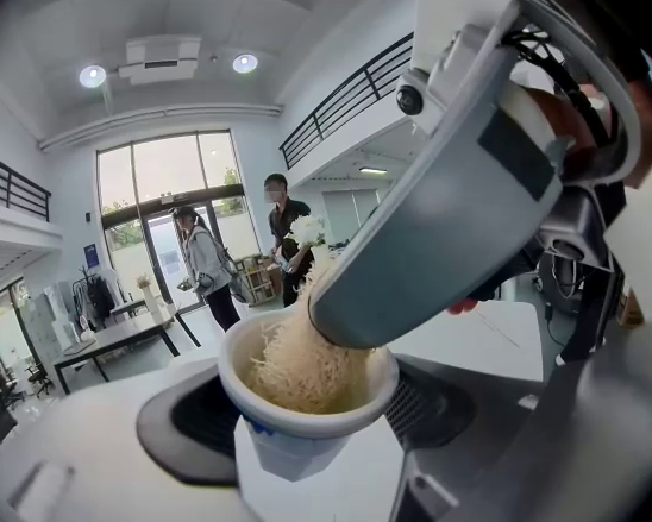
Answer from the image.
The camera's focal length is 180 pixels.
<question>How far into the scene is the spot at (259,120), counting from the camera in m? Format: JSON</question>
<answer>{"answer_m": 4.15}</answer>
<question>How far is the spot at (246,328) from me, looking through this camera in m? Format: JSON</question>
<answer>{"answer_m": 0.07}</answer>
<question>Tell me the distance between the camera and the spot at (158,313). Measure in m. Format: JSON</question>
<answer>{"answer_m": 1.06}</answer>
<question>As seen in the photo, which lies farther from the camera: the spot at (261,347) or the spot at (251,107)? Format: JSON</question>
<answer>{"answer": "spot at (251,107)"}</answer>
<question>Does the spot at (338,167) fall at a range of less than 10 metres from the camera? Format: JSON</question>
<answer>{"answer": true}</answer>
<question>What's the depth to the spot at (380,118) in m? Format: JSON</question>
<answer>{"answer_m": 2.53}</answer>
